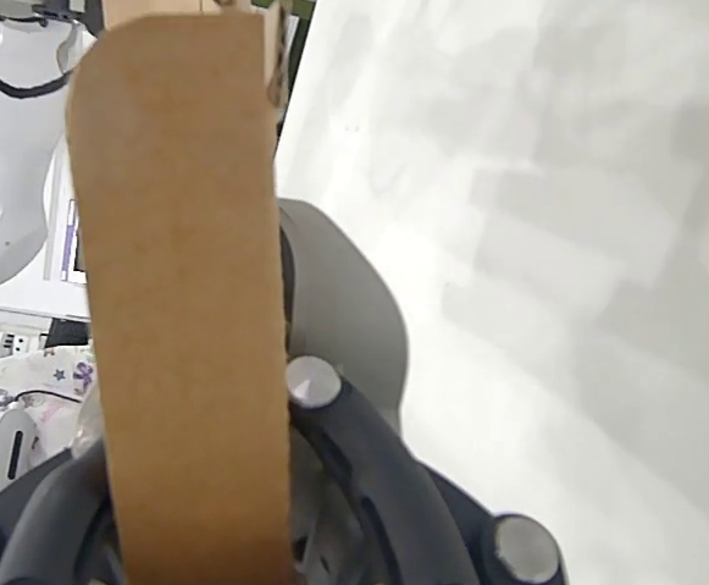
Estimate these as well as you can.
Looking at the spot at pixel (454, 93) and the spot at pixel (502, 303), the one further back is the spot at pixel (454, 93).
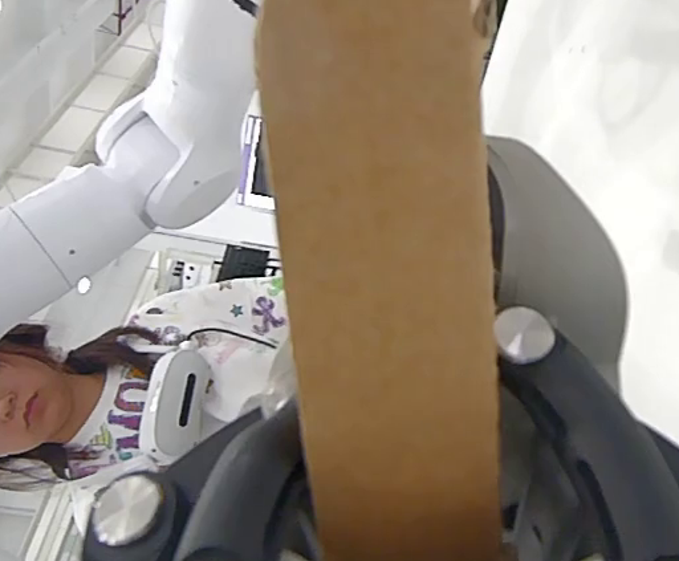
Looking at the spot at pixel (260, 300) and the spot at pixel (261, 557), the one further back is the spot at pixel (260, 300).
